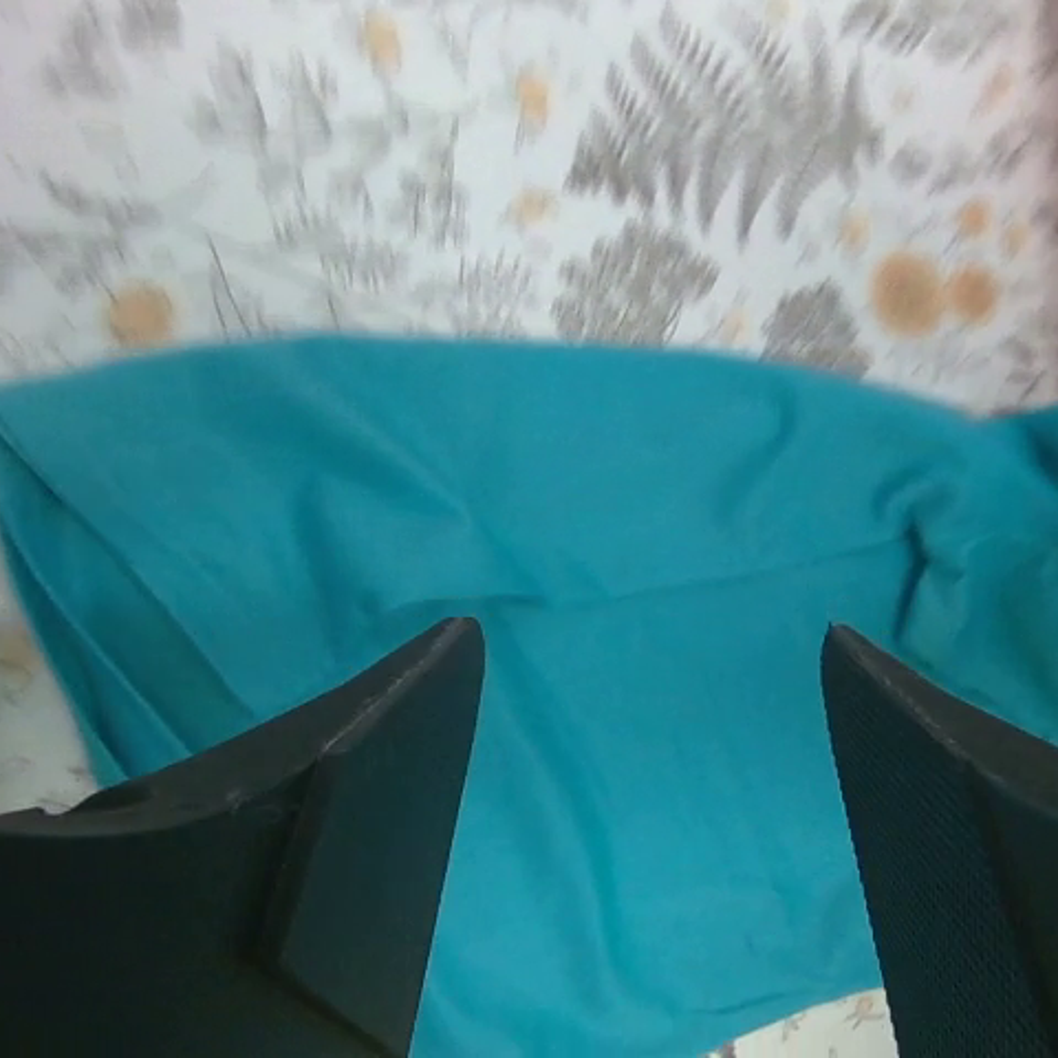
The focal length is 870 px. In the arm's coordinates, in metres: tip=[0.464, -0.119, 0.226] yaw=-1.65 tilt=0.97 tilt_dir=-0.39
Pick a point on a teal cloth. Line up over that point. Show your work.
Teal cloth: at (232, 523)
Going straight down, the gripper lands at: (449, 595)
Gap right in the image ≈ -0.071 m
Gap up in the image ≈ 0.024 m
Image right, in the arm's axes = (cos(yaw), sin(yaw)) = (cos(-1.65), sin(-1.65)) = (-0.079, -0.997)
Image up, in the arm's axes = (-sin(yaw), cos(yaw)) = (0.997, -0.079)
Move = gap right × image right + gap up × image up = -0.071 × (-0.079, -0.997) + 0.024 × (0.997, -0.079) = (0.030, 0.069) m
Target = tip + move = (0.464, -0.119) + (0.030, 0.069) = (0.494, -0.050) m
Distance to move = √(0.030² + 0.069²) = 0.075 m
Lined up before the move (within 0.02 m)? 0.075 ≥ 0.02, so no
